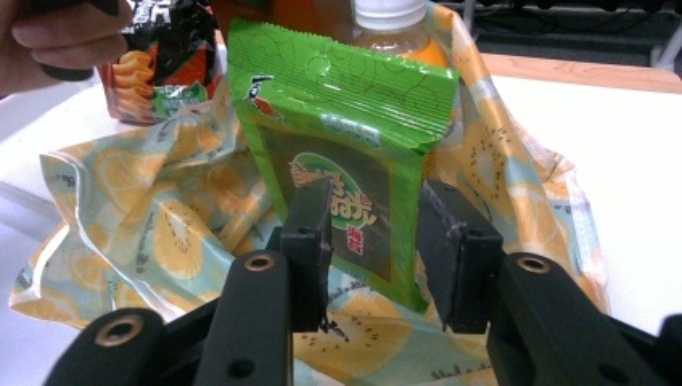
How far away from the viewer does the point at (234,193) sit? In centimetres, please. Approximately 25.5 centimetres.
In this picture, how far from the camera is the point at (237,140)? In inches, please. I'd say 9.0 inches.
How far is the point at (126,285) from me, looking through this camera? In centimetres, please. Around 17.7 centimetres.
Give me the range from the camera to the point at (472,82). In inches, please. Looks like 5.9 inches.
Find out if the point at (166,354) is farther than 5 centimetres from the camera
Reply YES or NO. YES.
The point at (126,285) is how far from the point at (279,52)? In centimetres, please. Just about 13.8 centimetres.
